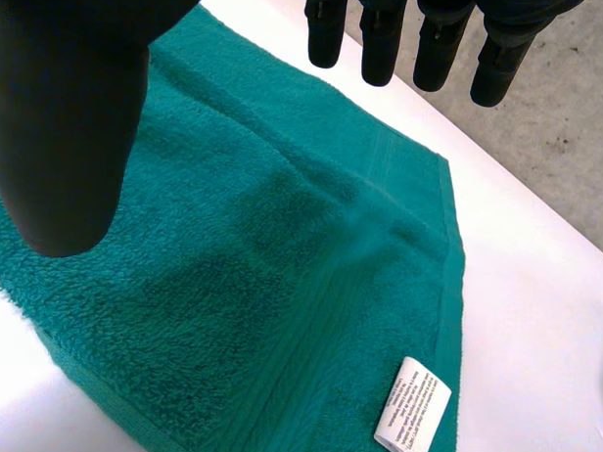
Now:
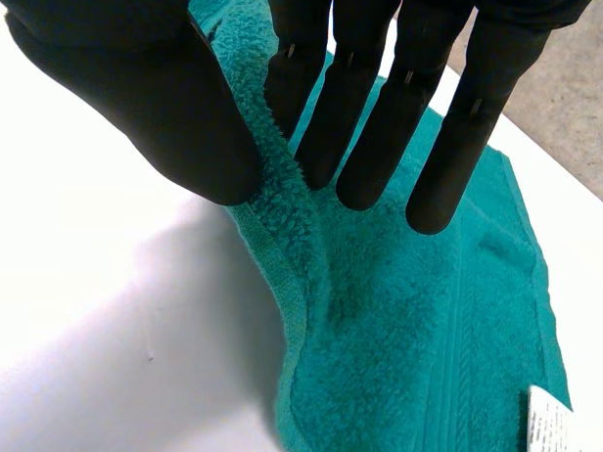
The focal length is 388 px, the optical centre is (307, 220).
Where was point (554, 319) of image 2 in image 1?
[462, 305]
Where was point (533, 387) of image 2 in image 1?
[406, 358]
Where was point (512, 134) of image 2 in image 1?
[458, 140]
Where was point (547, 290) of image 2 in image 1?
[461, 278]
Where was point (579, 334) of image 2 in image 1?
[491, 319]
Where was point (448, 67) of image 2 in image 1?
[399, 79]
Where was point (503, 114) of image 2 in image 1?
[452, 123]
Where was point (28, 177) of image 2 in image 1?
out of view
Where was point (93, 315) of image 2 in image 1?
out of view
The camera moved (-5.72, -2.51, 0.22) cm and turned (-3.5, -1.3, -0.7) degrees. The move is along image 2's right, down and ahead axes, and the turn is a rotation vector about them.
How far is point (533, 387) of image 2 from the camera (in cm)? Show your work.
Same point in image 1: (406, 358)
Lens distortion: small
Without the rotation = (406, 358) rotated by (3.5, 1.3, 0.7) degrees = (412, 334)
Parallax in x = 412 - 533 = -121 px
Pixels from centre = 412 - 307 = 105 px
Depth = (focal length * move right - pixels from centre * move ahead) / parallax = (388 * (-5.72) - 105 * 0.22) / (-121) = (-2219.36 - 23.1) / (-121) = -2242.46 / (-121) = 18.5 cm
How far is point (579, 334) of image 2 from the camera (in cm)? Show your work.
Same point in image 1: (491, 319)
Lens distortion: small
Without the rotation = (491, 319) rotated by (3.5, 1.3, 0.7) degrees = (498, 297)
Parallax in x = 498 - 579 = -81 px
Pixels from centre = 498 - 307 = 191 px
Depth = (focal length * move right - pixels from centre * move ahead) / parallax = (388 * (-5.72) - 191 * 0.22) / (-81) = (-2219.36 - 42.02) / (-81) = -2261.38 / (-81) = 27.9 cm
